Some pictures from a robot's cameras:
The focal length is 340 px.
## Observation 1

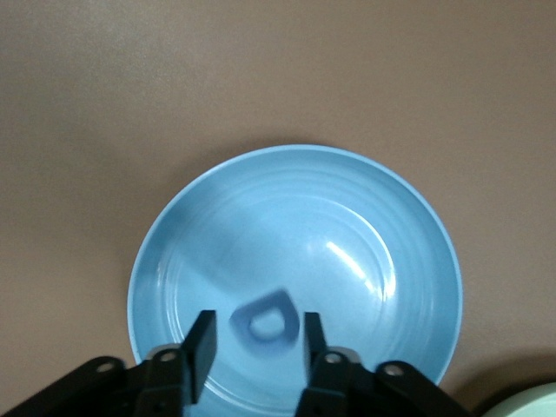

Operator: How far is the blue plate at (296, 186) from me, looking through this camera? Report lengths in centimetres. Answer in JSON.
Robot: {"result_cm": 20.1}
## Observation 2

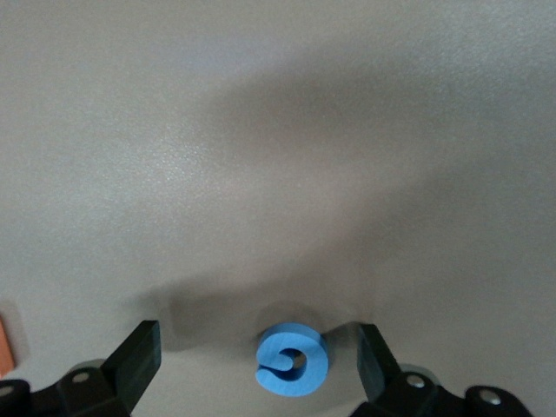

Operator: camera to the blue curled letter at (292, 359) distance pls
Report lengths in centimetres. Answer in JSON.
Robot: {"result_cm": 14.5}
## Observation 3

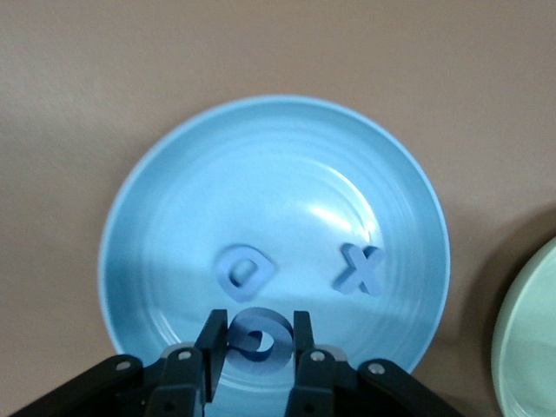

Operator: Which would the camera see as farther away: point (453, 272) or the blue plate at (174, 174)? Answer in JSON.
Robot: {"result": "point (453, 272)"}
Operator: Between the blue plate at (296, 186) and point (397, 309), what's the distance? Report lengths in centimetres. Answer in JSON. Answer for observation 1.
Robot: {"result_cm": 10.4}
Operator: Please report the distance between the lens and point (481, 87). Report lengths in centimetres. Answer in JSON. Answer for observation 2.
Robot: {"result_cm": 12.5}
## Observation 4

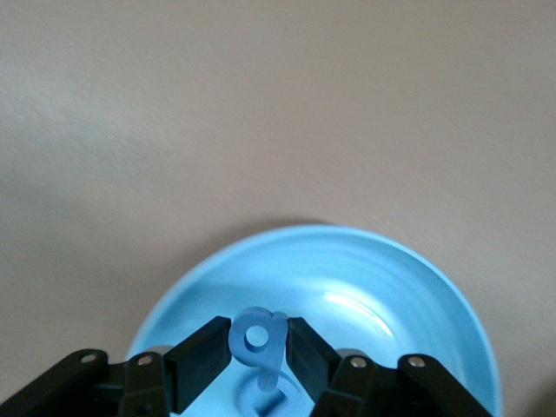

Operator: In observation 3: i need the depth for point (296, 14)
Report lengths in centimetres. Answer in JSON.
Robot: {"result_cm": 20.0}
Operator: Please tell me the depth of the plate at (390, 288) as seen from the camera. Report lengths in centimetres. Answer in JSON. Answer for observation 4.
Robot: {"result_cm": 18.6}
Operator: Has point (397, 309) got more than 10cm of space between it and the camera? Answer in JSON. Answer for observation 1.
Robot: {"result": true}
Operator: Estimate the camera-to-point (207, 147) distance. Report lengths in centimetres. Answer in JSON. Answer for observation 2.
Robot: {"result_cm": 13.4}
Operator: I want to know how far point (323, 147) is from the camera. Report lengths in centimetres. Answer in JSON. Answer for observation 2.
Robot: {"result_cm": 13.2}
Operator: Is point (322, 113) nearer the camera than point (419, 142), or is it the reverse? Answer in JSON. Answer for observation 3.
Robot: {"result": "point (322, 113)"}
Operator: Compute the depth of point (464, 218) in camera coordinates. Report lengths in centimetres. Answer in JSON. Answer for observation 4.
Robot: {"result_cm": 20.5}
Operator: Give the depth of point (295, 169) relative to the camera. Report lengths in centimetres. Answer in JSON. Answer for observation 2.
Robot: {"result_cm": 13.4}
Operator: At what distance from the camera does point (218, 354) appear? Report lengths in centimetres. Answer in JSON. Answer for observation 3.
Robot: {"result_cm": 14.0}
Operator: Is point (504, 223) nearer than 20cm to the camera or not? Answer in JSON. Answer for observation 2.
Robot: {"result": true}
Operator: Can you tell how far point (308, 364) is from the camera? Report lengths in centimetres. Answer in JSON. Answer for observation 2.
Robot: {"result_cm": 14.5}
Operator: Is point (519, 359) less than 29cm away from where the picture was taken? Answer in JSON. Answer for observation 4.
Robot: {"result": true}
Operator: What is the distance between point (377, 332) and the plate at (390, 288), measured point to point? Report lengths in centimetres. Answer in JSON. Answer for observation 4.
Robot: {"result_cm": 2.7}
